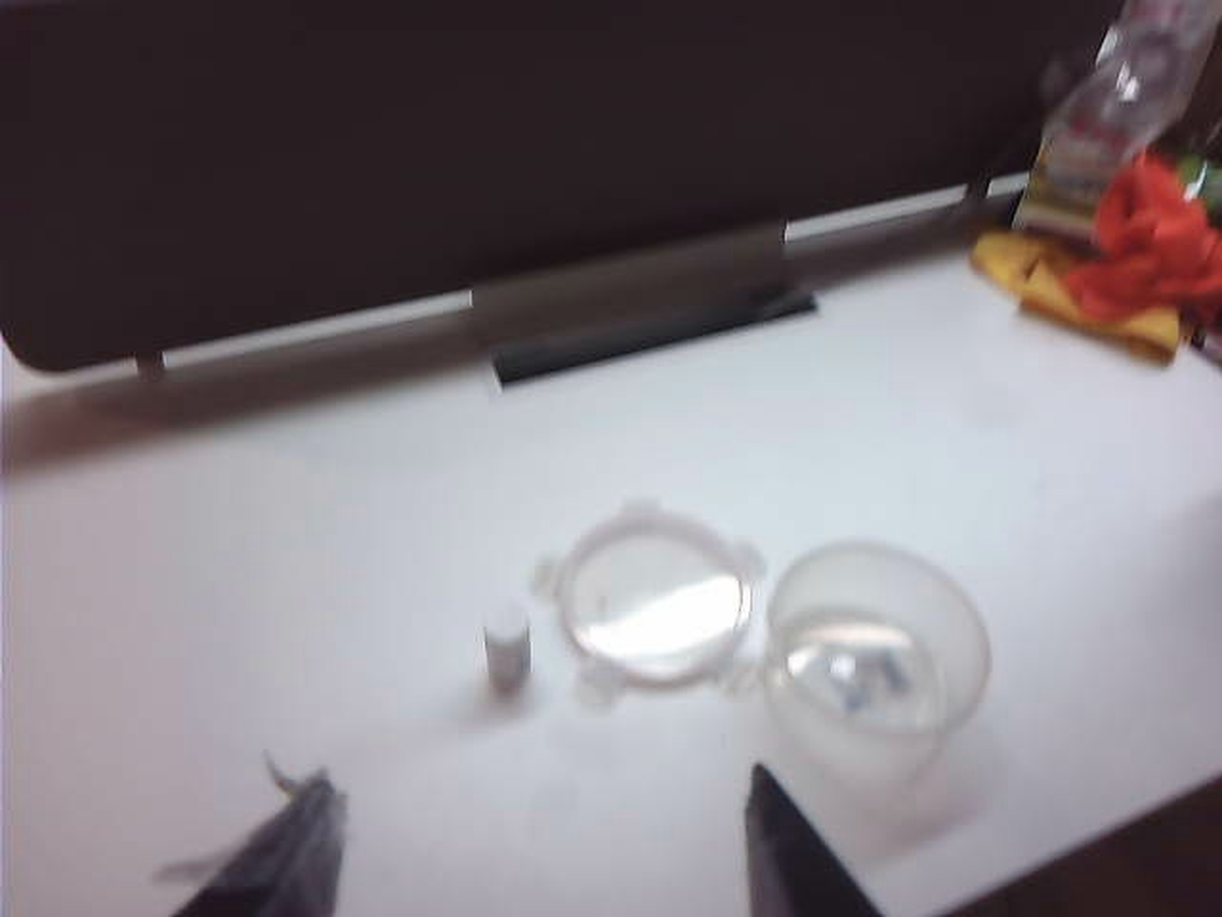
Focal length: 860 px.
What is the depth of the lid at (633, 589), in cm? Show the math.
True size ≈ 15.7 cm
Edge pixels: (570, 556), (738, 643)
Size in pixels = √((738 − 570)² + (643 − 556)²) = 189 px
Depth = focal length × true size ÷ size in pixels = 860 × 15.7 ÷ 189 = 71.4 cm
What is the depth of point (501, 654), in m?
0.618
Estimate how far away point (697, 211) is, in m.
0.958
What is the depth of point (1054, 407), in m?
0.886
